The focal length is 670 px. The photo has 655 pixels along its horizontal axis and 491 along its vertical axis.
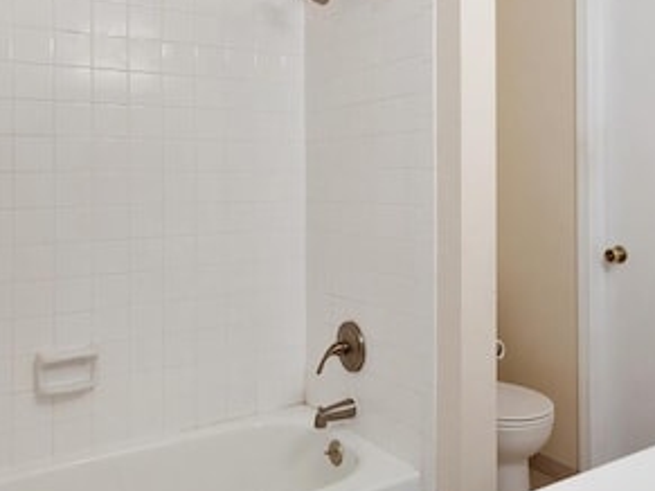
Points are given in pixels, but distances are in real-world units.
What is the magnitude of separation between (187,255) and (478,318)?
1.04 metres

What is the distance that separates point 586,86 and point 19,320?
201 centimetres

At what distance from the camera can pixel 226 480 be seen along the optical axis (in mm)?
2341

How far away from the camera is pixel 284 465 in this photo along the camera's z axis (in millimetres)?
2373

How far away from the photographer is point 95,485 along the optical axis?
2.17m

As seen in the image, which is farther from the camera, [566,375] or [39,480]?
[566,375]

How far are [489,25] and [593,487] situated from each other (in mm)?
1248

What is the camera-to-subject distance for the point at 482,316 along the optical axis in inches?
70.0

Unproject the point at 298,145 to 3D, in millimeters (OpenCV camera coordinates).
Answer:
(-102, -379, 2498)

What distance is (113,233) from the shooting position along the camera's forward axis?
2212mm

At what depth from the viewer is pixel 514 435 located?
83.4 inches

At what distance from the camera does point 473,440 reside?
1804 mm

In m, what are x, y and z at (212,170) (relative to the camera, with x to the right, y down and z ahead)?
(-0.39, -0.27, 2.35)

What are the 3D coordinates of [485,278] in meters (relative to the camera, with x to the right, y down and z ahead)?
(0.42, 0.08, 1.77)

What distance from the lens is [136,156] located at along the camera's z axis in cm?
222

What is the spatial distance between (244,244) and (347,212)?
0.42 metres

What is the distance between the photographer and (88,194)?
2163 mm

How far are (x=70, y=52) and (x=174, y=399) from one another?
45.7 inches

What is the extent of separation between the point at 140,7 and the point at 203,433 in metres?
1.41

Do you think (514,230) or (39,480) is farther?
(514,230)
